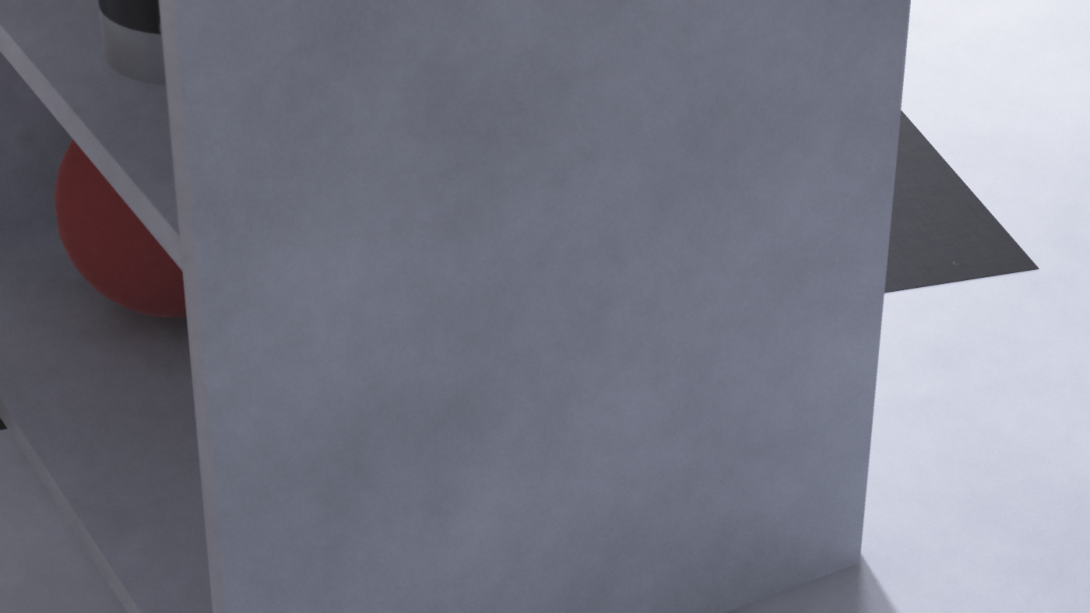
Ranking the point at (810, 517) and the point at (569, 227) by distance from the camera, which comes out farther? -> The point at (810, 517)
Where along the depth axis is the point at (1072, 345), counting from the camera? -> Roughly 33.7 inches
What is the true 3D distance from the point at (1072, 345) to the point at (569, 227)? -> Roughly 11.3 inches
